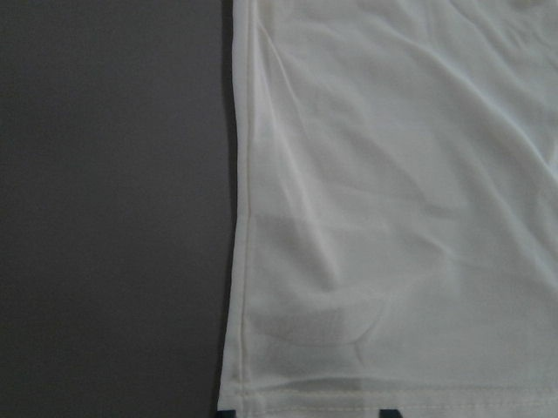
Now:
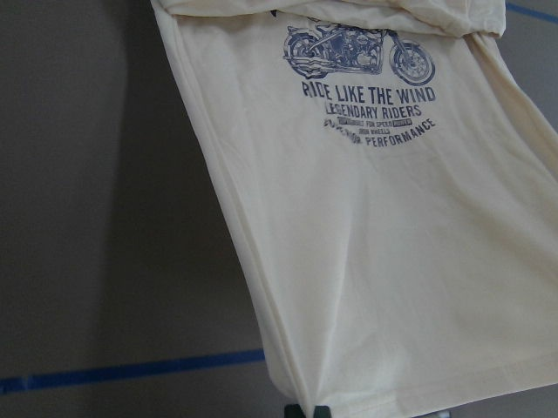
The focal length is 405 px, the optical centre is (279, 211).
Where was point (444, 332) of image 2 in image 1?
out of view
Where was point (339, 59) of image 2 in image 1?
out of view
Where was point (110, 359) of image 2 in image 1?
out of view
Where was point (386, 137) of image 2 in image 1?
out of view
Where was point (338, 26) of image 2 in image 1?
out of view
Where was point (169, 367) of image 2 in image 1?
out of view
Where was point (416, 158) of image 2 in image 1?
out of view
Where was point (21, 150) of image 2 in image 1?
[28, 166]
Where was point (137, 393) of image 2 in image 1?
out of view
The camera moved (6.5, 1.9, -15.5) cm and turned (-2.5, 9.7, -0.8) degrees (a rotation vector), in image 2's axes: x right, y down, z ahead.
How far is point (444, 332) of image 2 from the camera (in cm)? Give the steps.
Match in image 1: out of view, so can't triangulate
Depth ≈ 28.8 cm
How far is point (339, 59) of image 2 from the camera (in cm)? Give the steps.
Match in image 1: out of view, so can't triangulate
Depth ≈ 34.6 cm
